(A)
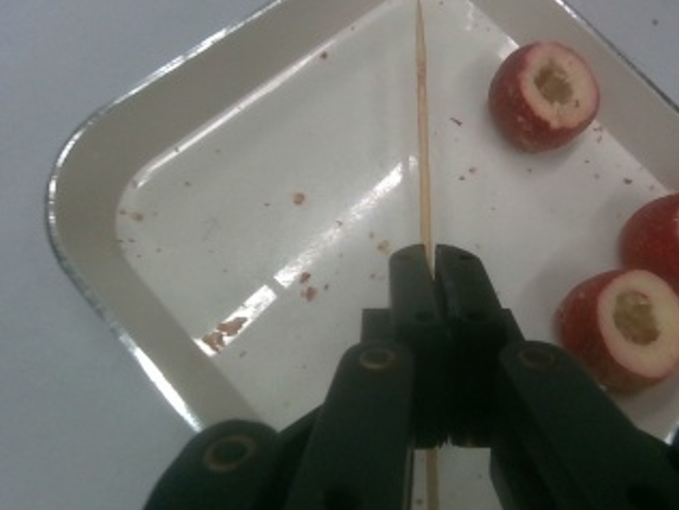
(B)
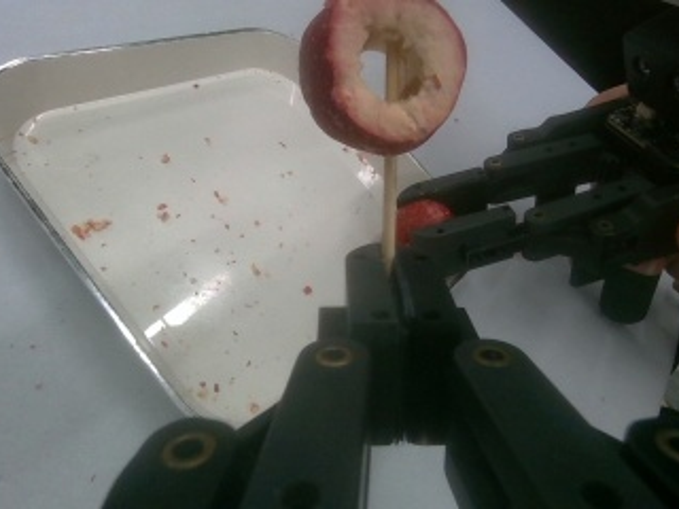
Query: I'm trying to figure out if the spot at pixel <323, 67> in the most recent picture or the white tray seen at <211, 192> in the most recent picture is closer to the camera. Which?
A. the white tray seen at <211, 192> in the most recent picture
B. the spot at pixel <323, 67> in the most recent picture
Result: B
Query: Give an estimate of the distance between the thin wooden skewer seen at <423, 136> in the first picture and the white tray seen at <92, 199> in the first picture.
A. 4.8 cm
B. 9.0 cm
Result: B
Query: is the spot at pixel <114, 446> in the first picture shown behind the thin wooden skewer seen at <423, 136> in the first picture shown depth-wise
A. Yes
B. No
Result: B
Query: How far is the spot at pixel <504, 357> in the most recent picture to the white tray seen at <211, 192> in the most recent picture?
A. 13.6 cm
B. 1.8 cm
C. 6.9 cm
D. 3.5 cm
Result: A
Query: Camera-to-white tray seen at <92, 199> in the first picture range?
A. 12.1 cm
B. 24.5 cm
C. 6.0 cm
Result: A
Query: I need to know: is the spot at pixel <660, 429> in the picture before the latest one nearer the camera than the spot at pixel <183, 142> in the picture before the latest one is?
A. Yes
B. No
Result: A
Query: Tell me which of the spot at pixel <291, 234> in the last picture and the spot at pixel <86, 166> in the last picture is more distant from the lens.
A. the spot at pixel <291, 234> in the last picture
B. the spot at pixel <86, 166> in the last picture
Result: A
